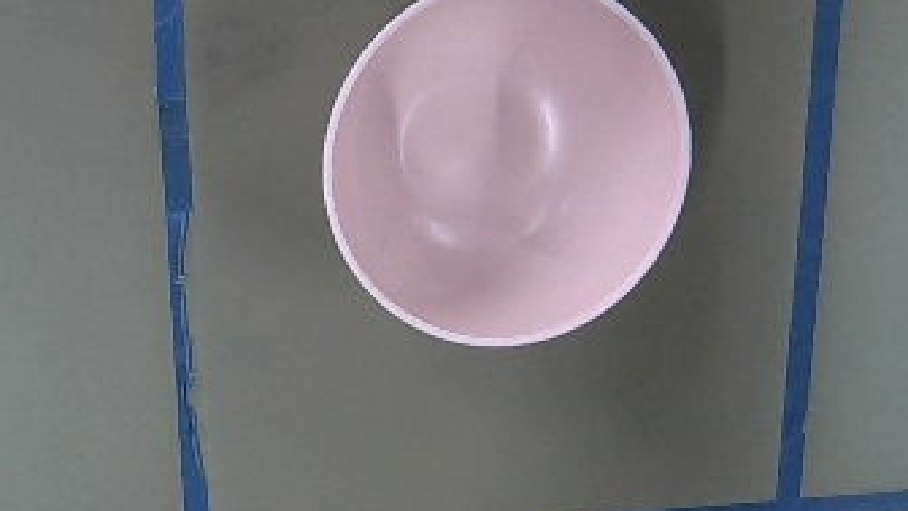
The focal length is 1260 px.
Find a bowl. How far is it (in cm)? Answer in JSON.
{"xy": [506, 144], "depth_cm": 44.9}
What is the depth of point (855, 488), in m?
0.504
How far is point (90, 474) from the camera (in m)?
0.474
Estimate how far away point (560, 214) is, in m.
0.446
